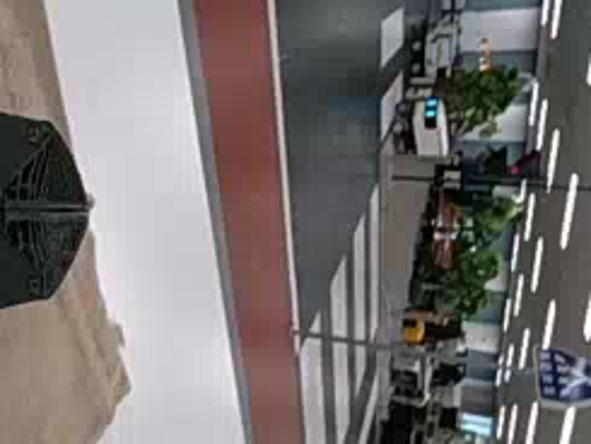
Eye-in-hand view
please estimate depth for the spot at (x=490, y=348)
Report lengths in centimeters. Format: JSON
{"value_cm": 1350.6}
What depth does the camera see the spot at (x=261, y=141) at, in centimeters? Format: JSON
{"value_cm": 292.7}
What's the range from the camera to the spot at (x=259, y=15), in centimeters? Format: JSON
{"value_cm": 273.5}
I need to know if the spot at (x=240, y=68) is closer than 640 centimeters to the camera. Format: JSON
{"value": true}
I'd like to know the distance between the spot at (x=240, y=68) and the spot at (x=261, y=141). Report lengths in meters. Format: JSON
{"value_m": 0.490}
